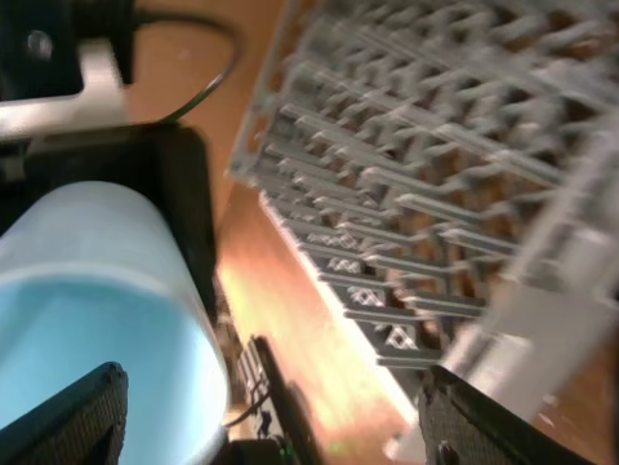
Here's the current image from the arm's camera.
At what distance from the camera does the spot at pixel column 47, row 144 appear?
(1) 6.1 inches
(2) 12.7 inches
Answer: 1
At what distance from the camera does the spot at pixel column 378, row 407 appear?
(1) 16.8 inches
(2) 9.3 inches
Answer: 1
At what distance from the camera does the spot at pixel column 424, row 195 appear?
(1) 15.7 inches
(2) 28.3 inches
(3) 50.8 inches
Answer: 1
